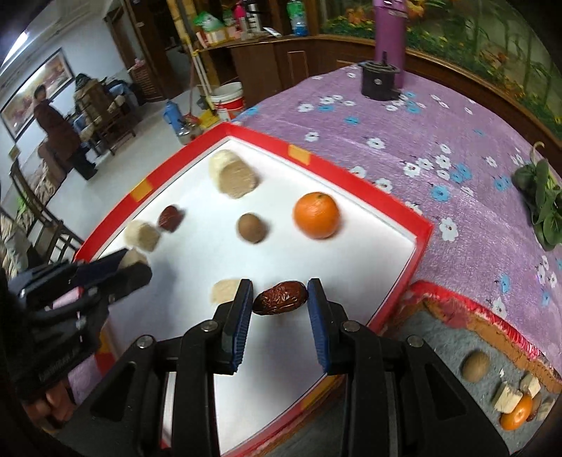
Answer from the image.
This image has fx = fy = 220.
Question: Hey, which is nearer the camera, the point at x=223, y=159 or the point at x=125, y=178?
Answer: The point at x=223, y=159.

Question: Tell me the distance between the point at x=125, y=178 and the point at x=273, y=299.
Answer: About 87.5 in.

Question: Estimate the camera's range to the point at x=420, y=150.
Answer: About 8.2 in.

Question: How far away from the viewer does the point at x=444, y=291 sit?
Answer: About 4.7 in.

